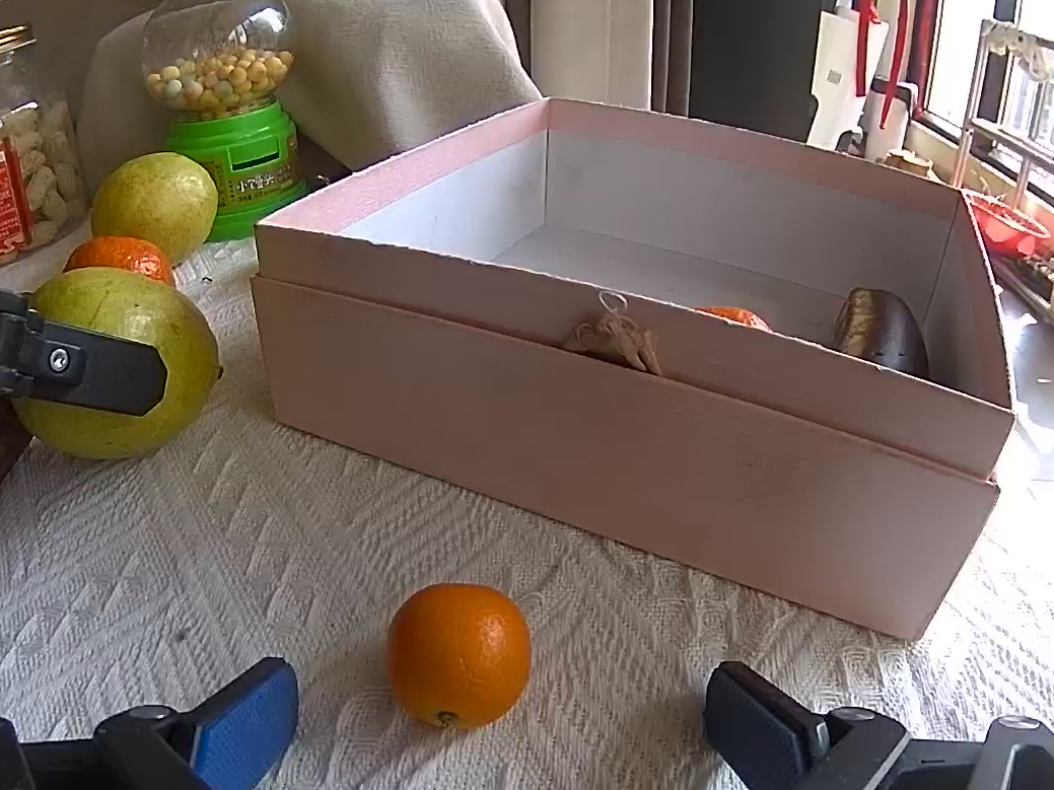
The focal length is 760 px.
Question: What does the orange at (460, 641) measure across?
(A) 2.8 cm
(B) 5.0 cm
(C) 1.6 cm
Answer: A

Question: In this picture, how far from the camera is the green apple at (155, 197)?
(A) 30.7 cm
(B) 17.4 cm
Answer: A

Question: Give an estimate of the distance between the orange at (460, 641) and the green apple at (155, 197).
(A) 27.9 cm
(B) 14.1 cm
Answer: A

